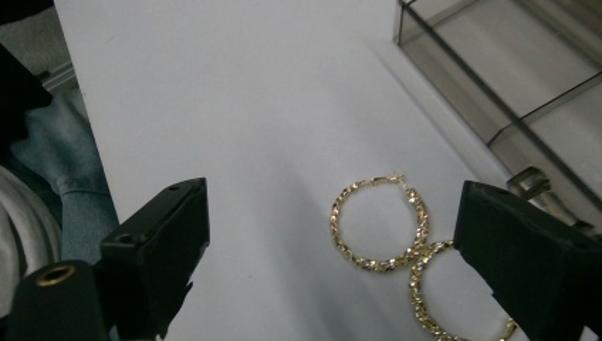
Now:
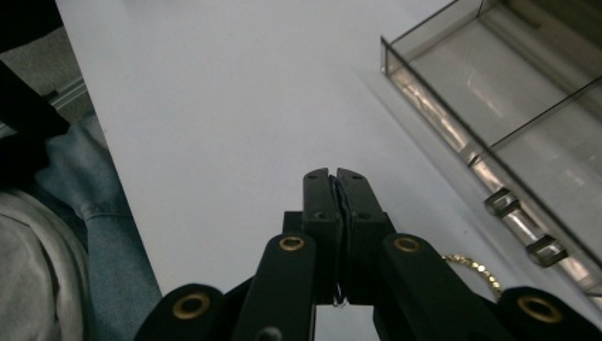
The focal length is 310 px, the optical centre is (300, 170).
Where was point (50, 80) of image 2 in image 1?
[43, 60]
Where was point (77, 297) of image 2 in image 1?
hidden
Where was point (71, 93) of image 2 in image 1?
[64, 74]
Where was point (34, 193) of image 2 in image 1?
[9, 166]
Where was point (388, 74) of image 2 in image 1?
[401, 44]
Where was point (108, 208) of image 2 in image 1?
[88, 184]
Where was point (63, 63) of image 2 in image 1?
[57, 43]
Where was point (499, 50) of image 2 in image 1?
[525, 22]
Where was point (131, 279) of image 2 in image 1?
hidden
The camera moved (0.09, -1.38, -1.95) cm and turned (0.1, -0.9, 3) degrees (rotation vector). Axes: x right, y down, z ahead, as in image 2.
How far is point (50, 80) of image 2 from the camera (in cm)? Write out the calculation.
Match in image 1: (43, 60)
Lens distortion: small
With the camera's turn undone = (43, 60) rotated by (-0.1, 0.9, -3) degrees = (46, 75)
Parallax in y = 75 - 80 = -5 px, too small to triangulate
Depth ≈ 123.6 cm
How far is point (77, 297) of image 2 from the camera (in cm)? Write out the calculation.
Match in image 1: hidden, so can't triangulate
Depth ≈ 26.7 cm
